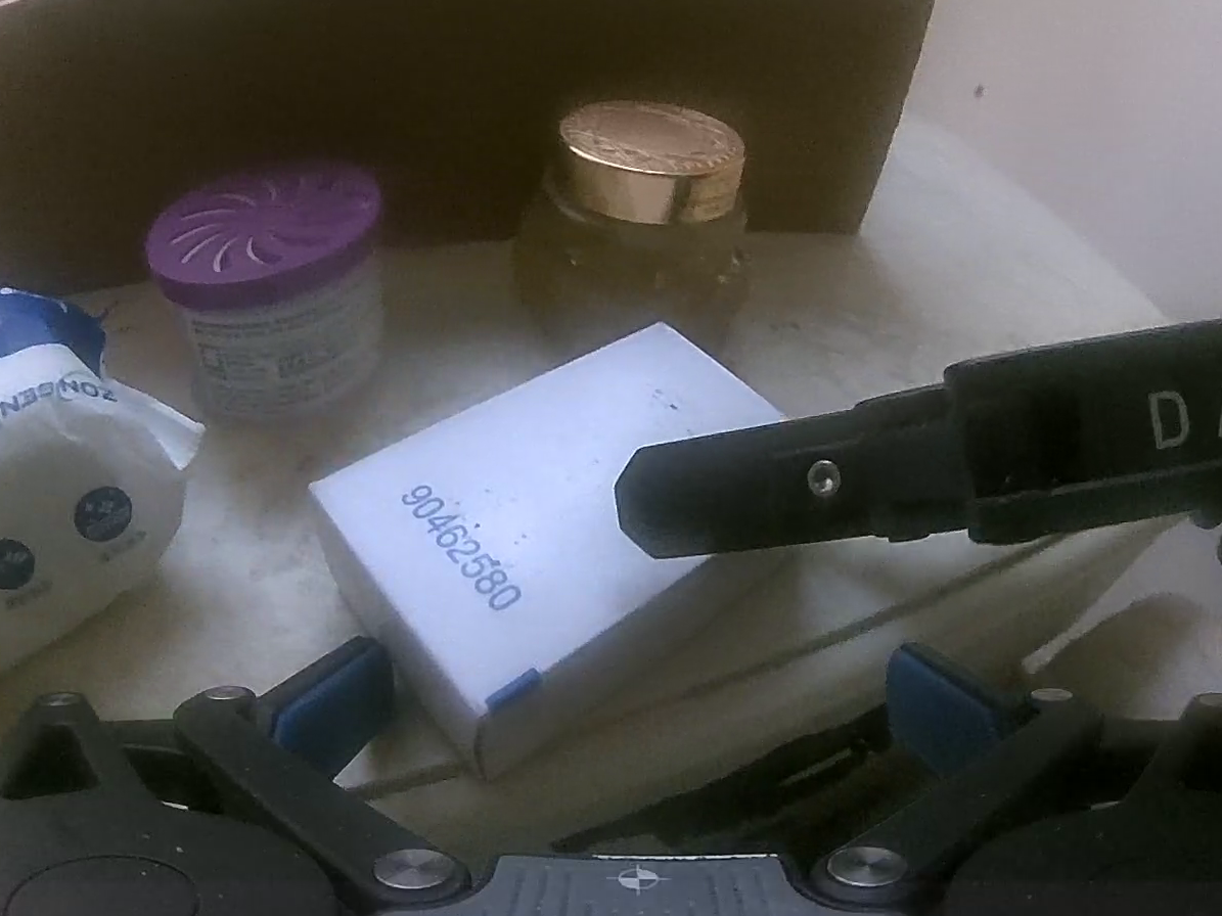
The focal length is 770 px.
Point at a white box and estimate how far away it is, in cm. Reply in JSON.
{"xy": [516, 612], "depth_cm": 12.0}
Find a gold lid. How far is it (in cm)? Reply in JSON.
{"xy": [630, 159], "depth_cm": 18.0}
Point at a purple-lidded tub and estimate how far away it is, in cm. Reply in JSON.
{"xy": [267, 262], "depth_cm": 15.8}
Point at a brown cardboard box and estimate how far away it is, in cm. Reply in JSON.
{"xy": [414, 31], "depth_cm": 17.7}
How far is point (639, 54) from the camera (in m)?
0.20
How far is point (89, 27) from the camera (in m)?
0.14
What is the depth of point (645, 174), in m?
0.18
